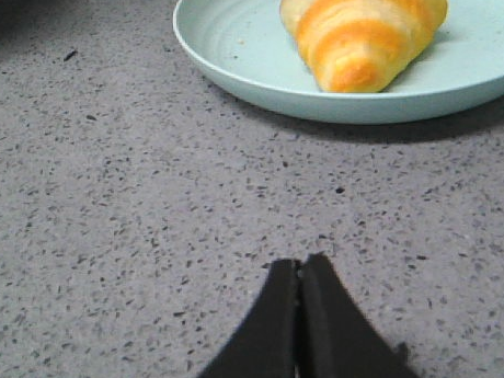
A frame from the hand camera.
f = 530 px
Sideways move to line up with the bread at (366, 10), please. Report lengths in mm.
right 29 mm
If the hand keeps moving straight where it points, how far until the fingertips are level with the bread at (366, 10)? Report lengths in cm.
15.1 cm
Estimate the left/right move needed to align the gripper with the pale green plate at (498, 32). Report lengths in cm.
right 10.5 cm
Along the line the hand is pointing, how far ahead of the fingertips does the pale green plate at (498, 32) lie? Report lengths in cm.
19.0 cm
